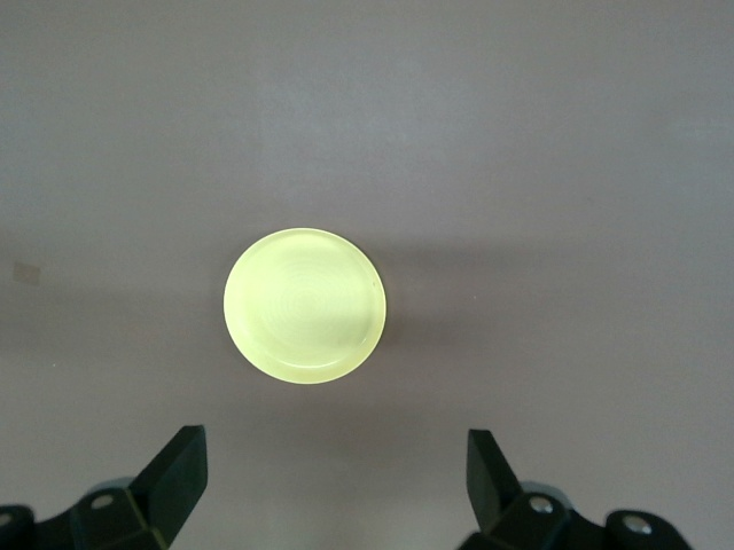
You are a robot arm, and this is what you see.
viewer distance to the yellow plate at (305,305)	0.523 m
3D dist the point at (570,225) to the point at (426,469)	0.352 m
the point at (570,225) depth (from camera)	0.505 m
